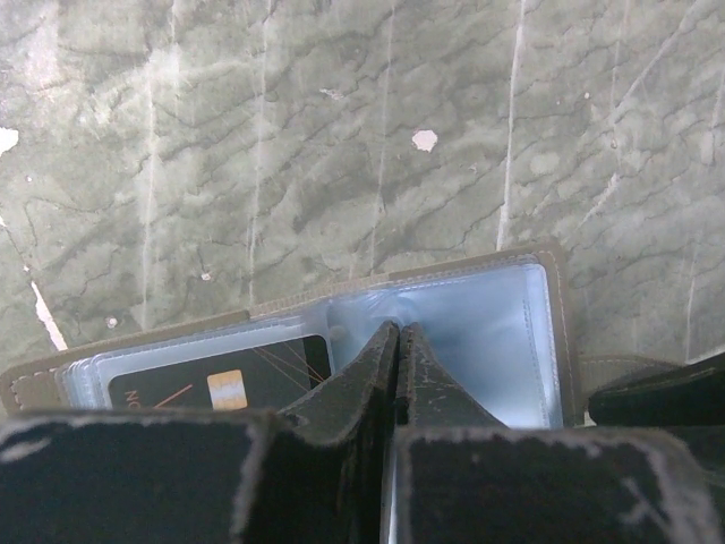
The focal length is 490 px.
Laterally, the black VIP credit card lies away from the gripper tips by 0.038 metres to the left.
Relative to the gripper, the card holder seen at (484,300) is on the right.
The distance from the camera to the card holder seen at (484,300) comes out to 0.157 metres.
